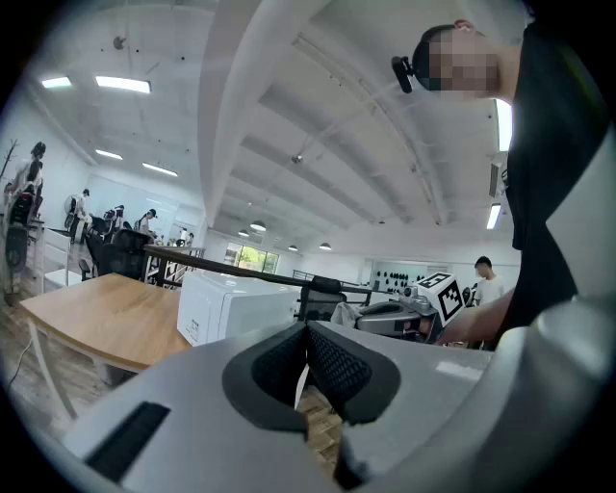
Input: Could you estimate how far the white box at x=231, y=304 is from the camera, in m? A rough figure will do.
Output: Approximately 0.36 m.
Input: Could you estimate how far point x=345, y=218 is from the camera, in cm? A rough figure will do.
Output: Its depth is about 588 cm.
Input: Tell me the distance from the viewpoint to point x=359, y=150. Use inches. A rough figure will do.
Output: Point x=359, y=150 sits about 104 in away.
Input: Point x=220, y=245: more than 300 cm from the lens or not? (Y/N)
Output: Y
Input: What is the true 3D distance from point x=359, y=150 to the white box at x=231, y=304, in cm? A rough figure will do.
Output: About 341 cm, straight-line.
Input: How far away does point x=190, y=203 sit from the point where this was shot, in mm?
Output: Close to 4269 mm.
